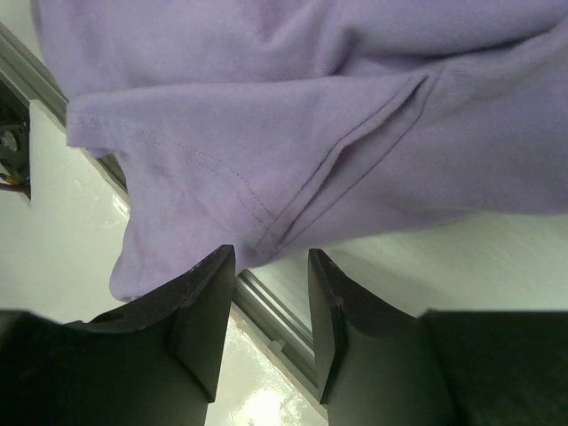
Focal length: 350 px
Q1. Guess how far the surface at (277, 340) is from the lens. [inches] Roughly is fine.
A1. 8 in.

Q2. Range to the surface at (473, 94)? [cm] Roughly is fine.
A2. 10 cm.

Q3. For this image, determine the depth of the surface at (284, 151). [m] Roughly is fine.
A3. 0.14 m.

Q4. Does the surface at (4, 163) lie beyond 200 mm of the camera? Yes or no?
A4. Yes.

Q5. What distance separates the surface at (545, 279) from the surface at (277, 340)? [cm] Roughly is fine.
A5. 14 cm.

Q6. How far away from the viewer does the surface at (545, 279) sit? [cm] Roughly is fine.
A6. 12 cm.

